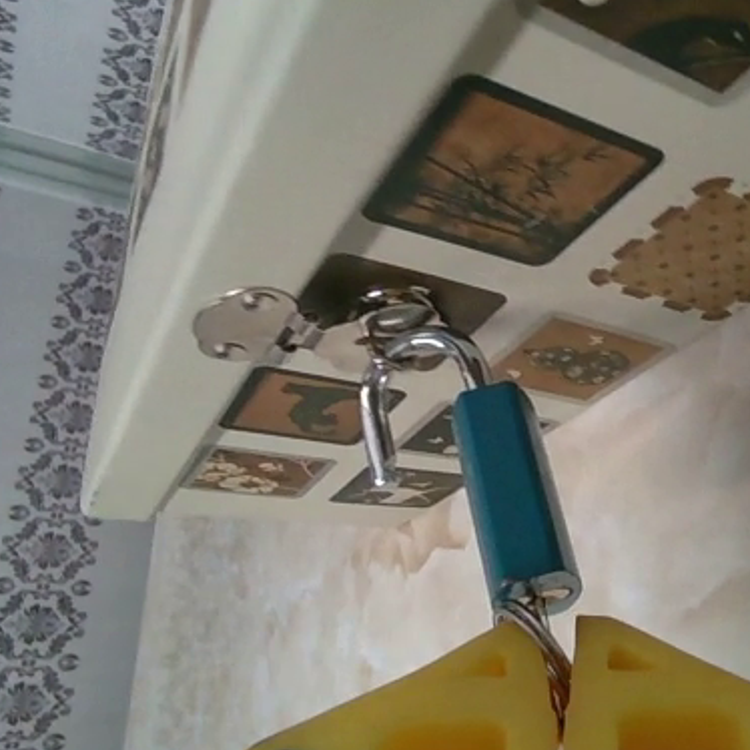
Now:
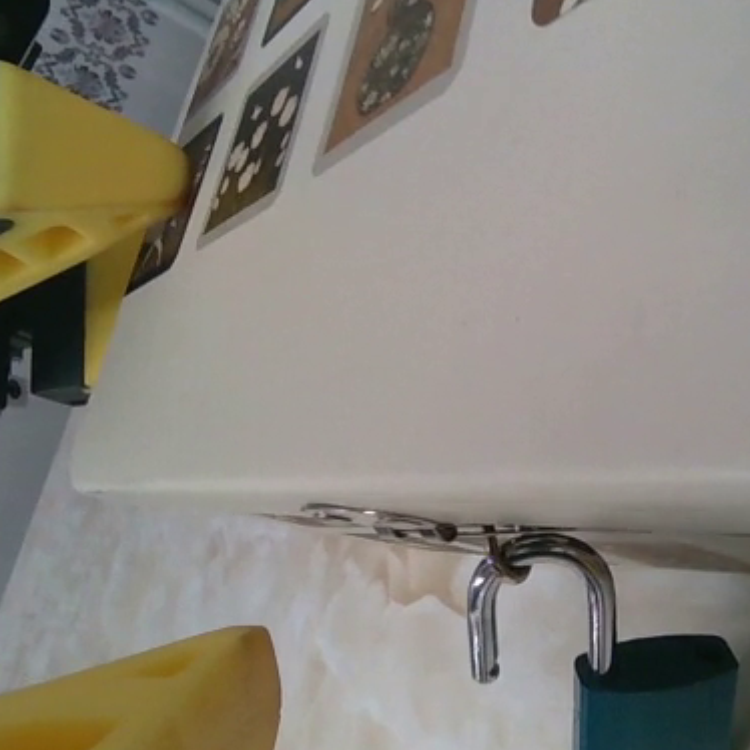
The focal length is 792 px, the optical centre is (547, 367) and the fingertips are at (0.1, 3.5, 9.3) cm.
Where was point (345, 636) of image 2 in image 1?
[381, 630]
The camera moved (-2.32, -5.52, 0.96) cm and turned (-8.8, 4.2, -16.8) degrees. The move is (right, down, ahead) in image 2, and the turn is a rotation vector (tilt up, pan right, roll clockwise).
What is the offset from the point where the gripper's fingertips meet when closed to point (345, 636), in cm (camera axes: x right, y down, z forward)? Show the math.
Same point in image 1: (381, 630)
Lens distortion: small
Without the rotation = (381, 630) rotated by (8.8, -4.2, 16.8) degrees = (275, 440)
Parallax in y = 440 − 636 = -196 px
Pixels from centre = 440 − 367 = 73 px
Depth = (focal length × move down − pixels from centre × move ahead) ÷ parallax = (792 × (-5.52) − 73 × 0.96) ÷ (-196) = (-4371.84 − 70.08) ÷ (-196) = -4441.92 ÷ (-196) = 22.7 cm
Right of the camera = (x − centre x) × depth ÷ focal length = (345 − 547) × 22.7 ÷ 792 = -5.8 cm
Down from the camera = (y − centre y) × depth ÷ focal length = (636 − 367) × 22.7 ÷ 792 = 7.7 cm
From the fingertips = (right, down, depth) − fingertips = (-5.8, 7.7, 22.7) − (0.1, 3.5, 9.3) = (-5.9, 4.2, 13.4) cm
Between the fingers? no
